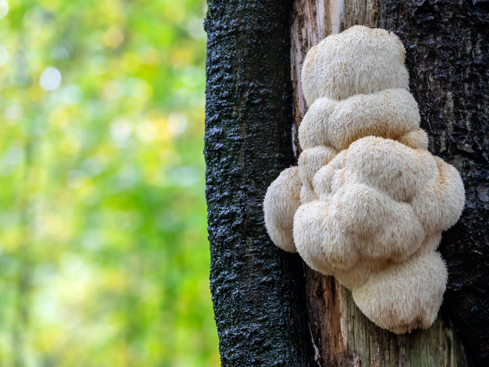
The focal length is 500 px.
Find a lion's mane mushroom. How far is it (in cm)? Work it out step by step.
Position in the image: (367, 184)
Edge pixels: (342, 34), (394, 331)
Span in pixels = sqrt((394 - 342)**2 + (331 - 34)**2) = 302 px
Real span ~ 35.0 cm
Distance from the camera = focal length * real span / span in pixels = 500 * 35.0 / 302 = 57.9 cm
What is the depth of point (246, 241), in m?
0.693
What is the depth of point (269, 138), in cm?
70.9
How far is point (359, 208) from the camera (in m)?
0.541
